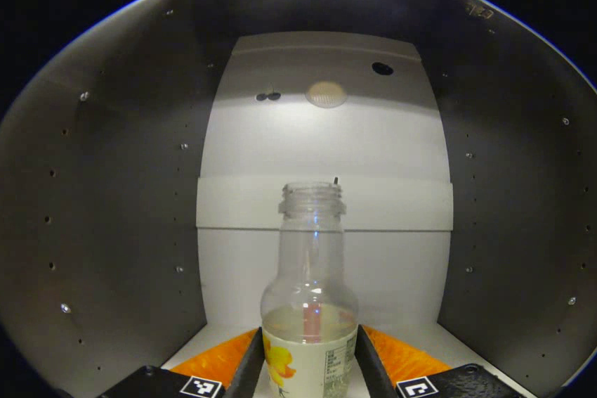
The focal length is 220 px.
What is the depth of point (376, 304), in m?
0.259
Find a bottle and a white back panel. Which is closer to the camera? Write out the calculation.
Bottle: pixel (309, 327), depth ≈ 10.1 cm
White back panel: pixel (326, 144), depth ≈ 25.0 cm
Depths: 10.1 < 25.0
Closer to the camera: bottle
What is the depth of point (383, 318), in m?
0.262
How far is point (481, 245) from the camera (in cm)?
19.2
